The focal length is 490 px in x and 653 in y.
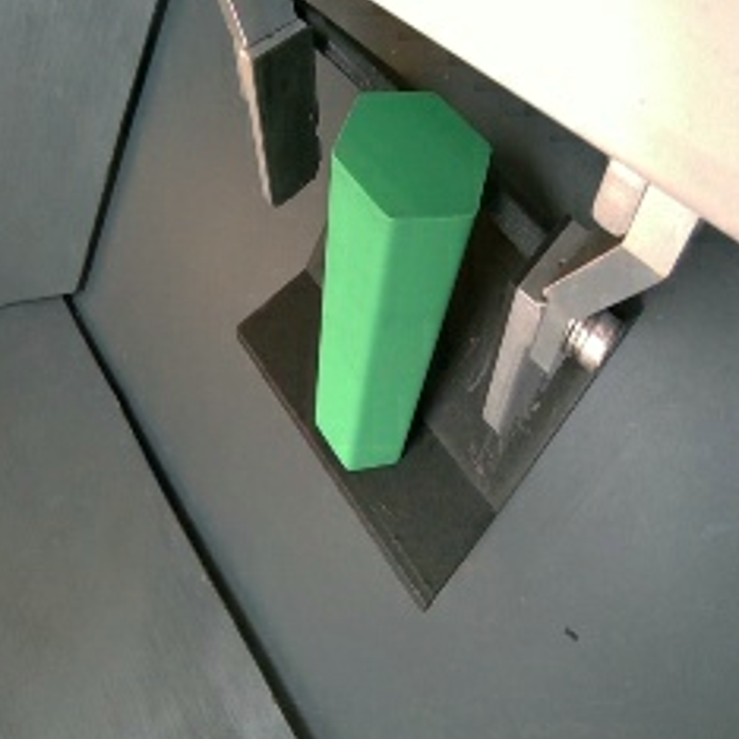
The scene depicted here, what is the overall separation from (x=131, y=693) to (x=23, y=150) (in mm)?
252

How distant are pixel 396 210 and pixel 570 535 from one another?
12.6cm

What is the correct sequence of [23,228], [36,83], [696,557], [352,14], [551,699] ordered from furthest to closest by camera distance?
[23,228]
[36,83]
[352,14]
[551,699]
[696,557]

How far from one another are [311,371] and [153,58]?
7.45 inches

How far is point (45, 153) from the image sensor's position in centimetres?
30.2

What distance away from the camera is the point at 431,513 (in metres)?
0.192

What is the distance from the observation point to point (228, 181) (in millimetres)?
264

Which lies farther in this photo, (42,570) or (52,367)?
(52,367)

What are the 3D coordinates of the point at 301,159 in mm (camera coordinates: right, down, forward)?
(-22, -51, 160)

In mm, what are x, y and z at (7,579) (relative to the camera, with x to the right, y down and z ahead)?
(-212, 93, 284)

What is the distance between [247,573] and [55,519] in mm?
125

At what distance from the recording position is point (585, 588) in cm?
18.4

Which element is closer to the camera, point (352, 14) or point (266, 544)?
point (352, 14)

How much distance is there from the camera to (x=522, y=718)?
201mm

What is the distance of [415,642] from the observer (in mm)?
226

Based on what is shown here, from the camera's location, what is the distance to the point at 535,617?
0.195 meters

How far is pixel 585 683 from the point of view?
18.7 cm

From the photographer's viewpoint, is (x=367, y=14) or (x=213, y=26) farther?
(x=213, y=26)

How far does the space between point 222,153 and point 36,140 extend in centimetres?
13.1

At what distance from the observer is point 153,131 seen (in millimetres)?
293

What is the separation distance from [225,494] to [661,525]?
21.8 centimetres

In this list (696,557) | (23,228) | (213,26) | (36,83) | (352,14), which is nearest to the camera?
(696,557)

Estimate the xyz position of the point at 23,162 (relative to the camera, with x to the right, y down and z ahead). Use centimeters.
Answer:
(-21.7, -9.7, 30.3)
